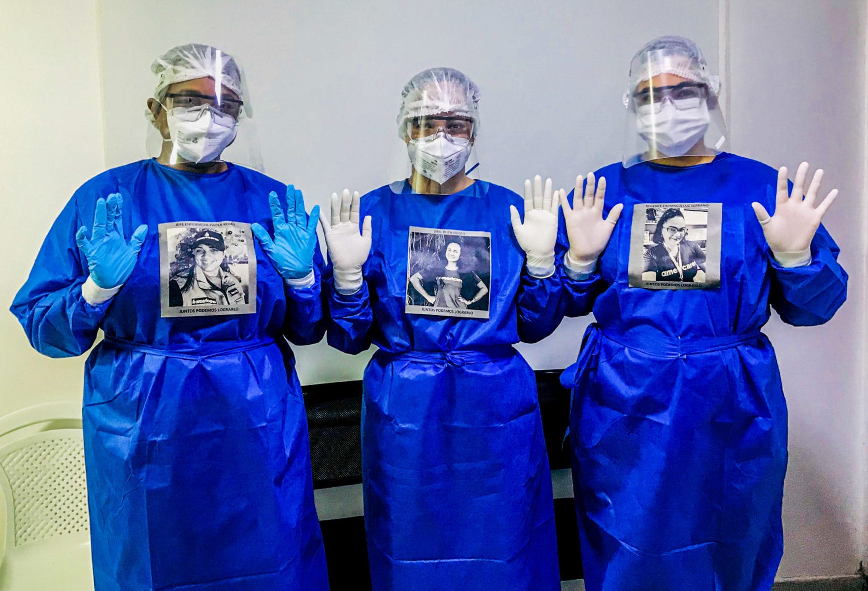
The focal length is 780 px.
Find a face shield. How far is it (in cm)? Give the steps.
Location: (671, 105)
Edge pixels: (671, 157), (673, 37)
Apparent span = √((673 − 671)² + (157 − 37)²) = 120 px
True span ≈ 26.3 cm
Depth = focal length × true span / apparent span = 780 × 26.3 / 120 = 170.9 cm
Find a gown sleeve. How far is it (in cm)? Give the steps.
Location: (58, 294)
Edge pixels: (56, 357), (74, 197)
Apparent span = √((74 − 56)² + (357 − 197)²) = 161 px
True span ≈ 32.8 cm
Depth = focal length × true span / apparent span = 780 × 32.8 / 161 = 158.9 cm
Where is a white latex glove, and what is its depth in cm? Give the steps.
Location: (346, 241)
Edge pixels: (345, 189), (349, 292)
Apparent span = √((349 − 345)² + (292 − 189)²) = 103 px
True span ≈ 22.7 cm
Depth = focal length × true span / apparent span = 780 × 22.7 / 103 = 171.9 cm
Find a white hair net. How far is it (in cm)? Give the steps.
Location: (198, 69)
Edge pixels: (151, 65), (243, 75)
Apparent span = √((243 − 151)² + (75 − 65)²) = 93 px
True span ≈ 19.4 cm
Depth = focal length × true span / apparent span = 780 × 19.4 / 93 = 162.7 cm
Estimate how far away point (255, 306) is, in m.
1.626
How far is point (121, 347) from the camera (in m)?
1.634
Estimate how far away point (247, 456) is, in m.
1.631
